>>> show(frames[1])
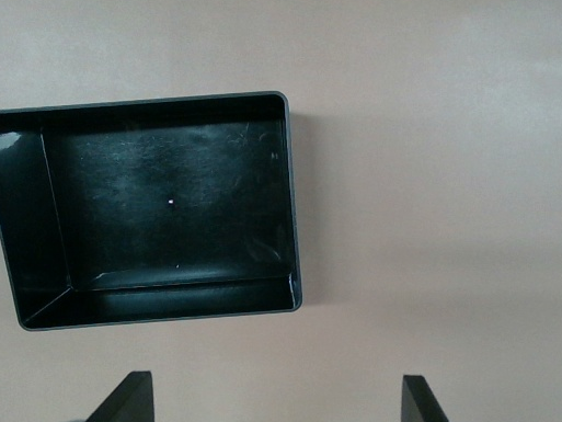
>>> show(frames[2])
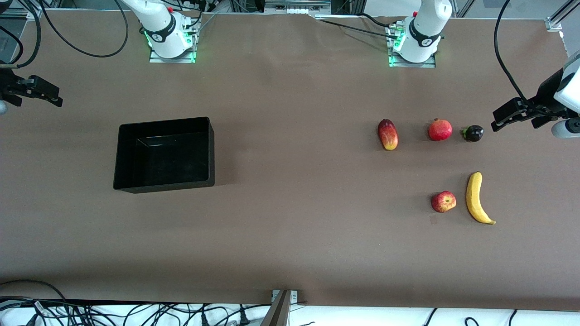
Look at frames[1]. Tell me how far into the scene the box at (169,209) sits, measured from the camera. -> 56.5 centimetres or so.
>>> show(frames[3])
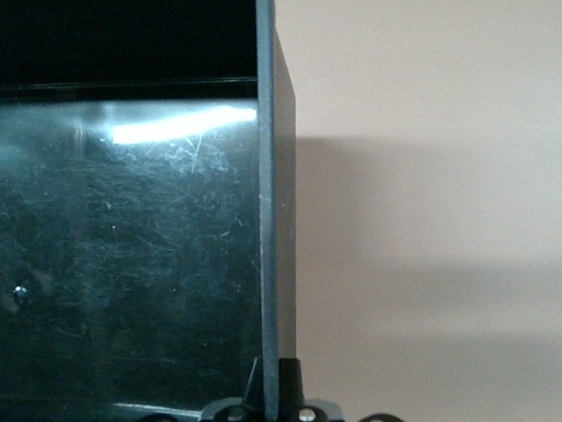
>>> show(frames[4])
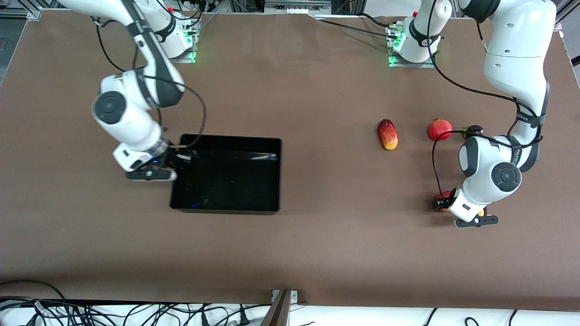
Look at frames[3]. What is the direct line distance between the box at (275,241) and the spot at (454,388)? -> About 25.8 centimetres, straight-line.
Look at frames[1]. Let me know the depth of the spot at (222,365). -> 59.5 centimetres, roughly.
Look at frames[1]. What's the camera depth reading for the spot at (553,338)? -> Roughly 57.4 centimetres from the viewpoint.
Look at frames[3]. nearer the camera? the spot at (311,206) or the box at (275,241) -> It looks like the box at (275,241) is nearer.
